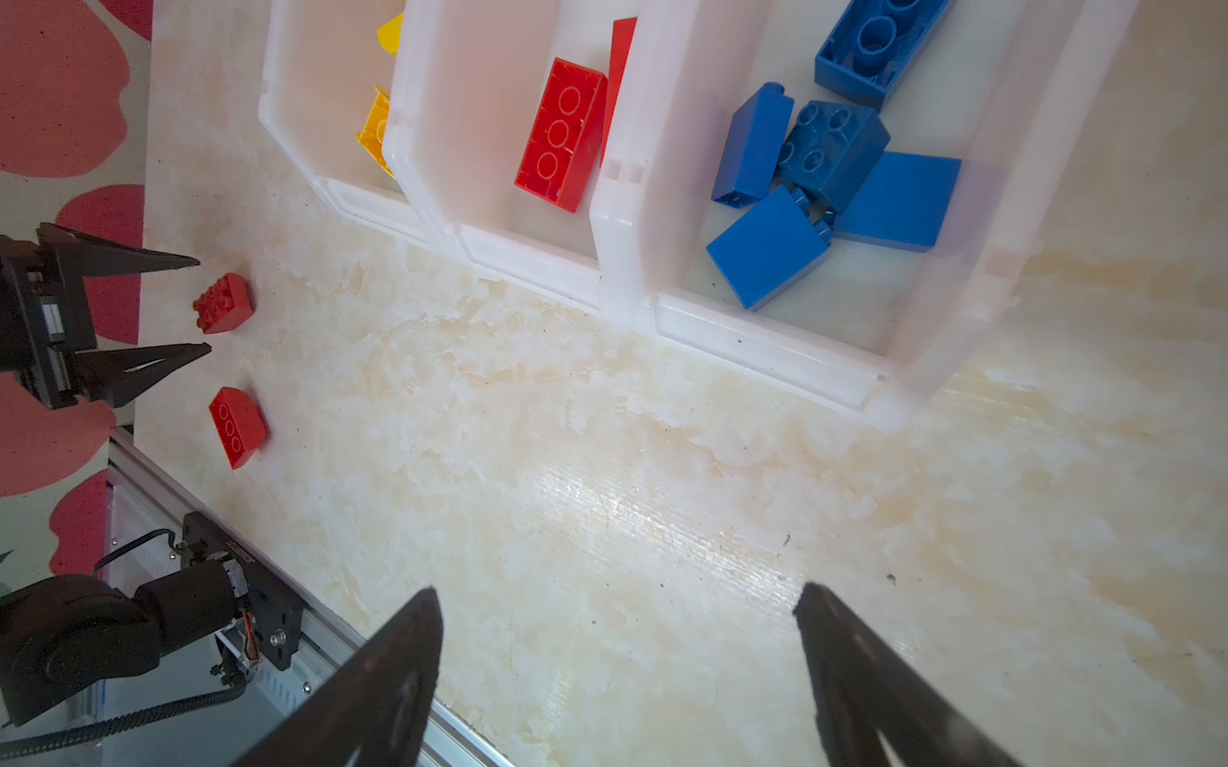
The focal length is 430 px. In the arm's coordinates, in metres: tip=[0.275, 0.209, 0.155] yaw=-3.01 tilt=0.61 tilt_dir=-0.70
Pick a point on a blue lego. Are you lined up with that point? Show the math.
Blue lego: pixel (761, 121)
Spot straight below the gripper: (732, 462)
Error right in the image ≈ 0.018 m
Error up in the image ≈ 0.143 m
Image right, in the arm's axes = (cos(yaw), sin(yaw)) = (cos(-3.01), sin(-3.01)) = (-0.991, -0.131)
Image up, in the arm's axes = (-sin(yaw), cos(yaw)) = (0.131, -0.991)
Move = error right × image right + error up × image up = 0.018 × (-0.991, -0.131) + 0.143 × (0.131, -0.991) = (0.001, -0.144) m
New position = tip + move = (0.275, 0.209) + (0.001, -0.144) = (0.276, 0.065) m
Length of the move = √(0.001² + (-0.144)²) = 0.144 m
Lined up (within 0.02 m)? 0.144 ≥ 0.02, so no
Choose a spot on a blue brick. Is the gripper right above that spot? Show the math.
Blue brick: pixel (833, 147)
Spot straight below the gripper: (732, 462)
Error right in the image ≈ 0.044 m
Error up in the image ≈ 0.129 m
Image right, in the arm's axes = (cos(yaw), sin(yaw)) = (cos(-3.01), sin(-3.01)) = (-0.991, -0.131)
Image up, in the arm's axes = (-sin(yaw), cos(yaw)) = (0.131, -0.991)
Move = error right × image right + error up × image up = 0.044 × (-0.991, -0.131) + 0.129 × (0.131, -0.991) = (-0.027, -0.134) m
New position = tip + move = (0.275, 0.209) + (-0.027, -0.134) = (0.248, 0.075) m
Length of the move = √((-0.027)² + (-0.134)²) = 0.137 m
Lined up (within 0.02 m)? 0.137 ≥ 0.02, so no
